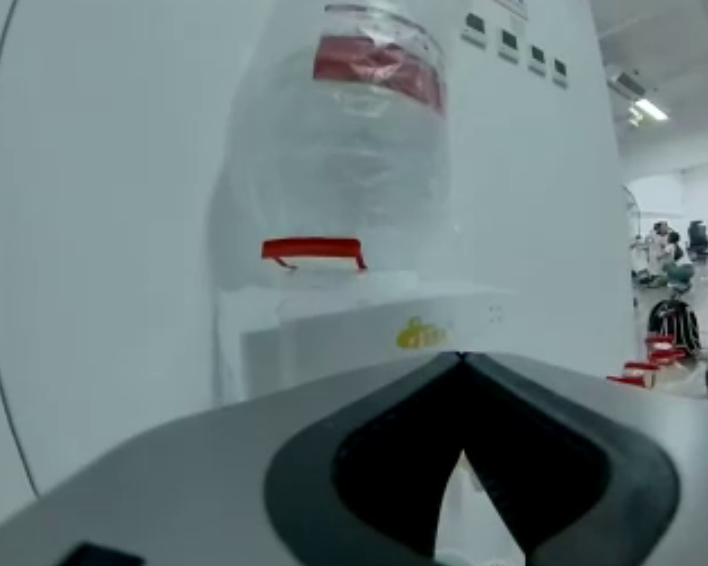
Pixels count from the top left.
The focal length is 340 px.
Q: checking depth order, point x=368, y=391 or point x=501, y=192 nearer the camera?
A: point x=368, y=391
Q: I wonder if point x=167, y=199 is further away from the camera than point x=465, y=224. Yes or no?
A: no
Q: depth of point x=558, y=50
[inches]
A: 32.1 inches
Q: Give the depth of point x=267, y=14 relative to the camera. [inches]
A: 19.0 inches
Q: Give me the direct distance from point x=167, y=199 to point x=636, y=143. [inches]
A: 234.6 inches
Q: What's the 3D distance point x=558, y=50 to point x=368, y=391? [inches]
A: 49.8 inches
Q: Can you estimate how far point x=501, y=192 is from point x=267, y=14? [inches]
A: 25.1 inches
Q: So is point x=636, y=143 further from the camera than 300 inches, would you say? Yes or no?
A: no
